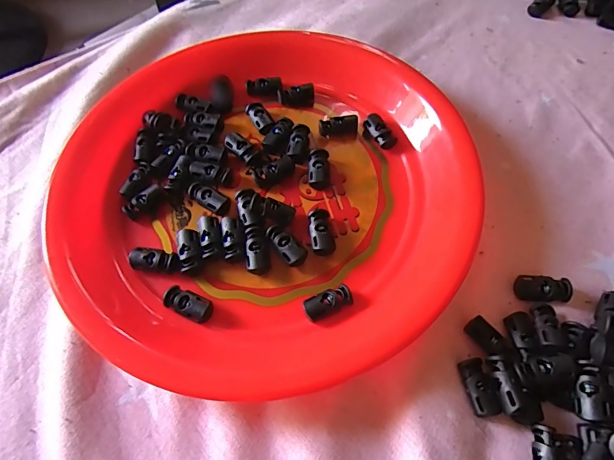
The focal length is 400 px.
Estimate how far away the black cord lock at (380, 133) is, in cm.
28.3
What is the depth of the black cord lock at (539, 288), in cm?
22.8
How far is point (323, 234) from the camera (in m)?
0.241
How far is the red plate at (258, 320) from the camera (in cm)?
26.3
